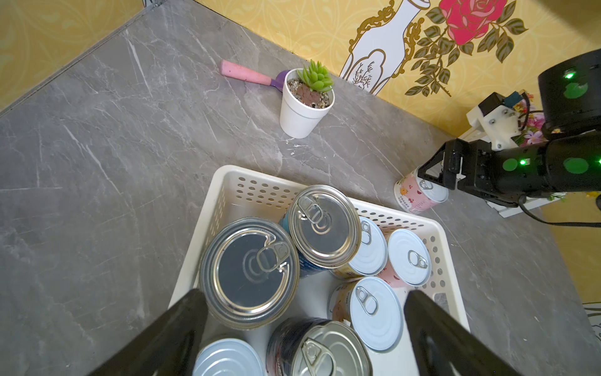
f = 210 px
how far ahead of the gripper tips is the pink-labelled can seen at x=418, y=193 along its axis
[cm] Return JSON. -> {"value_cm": 27.6}
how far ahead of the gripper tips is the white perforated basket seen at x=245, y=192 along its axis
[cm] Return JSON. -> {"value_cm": 18.5}
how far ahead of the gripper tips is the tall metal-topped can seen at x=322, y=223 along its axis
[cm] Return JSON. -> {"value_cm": 12.2}
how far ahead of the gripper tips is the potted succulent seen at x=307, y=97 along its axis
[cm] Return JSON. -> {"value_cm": 31.7}
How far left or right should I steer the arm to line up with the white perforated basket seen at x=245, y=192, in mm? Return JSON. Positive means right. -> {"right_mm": -77}
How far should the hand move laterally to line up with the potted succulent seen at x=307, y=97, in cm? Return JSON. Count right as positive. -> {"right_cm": 1.0}
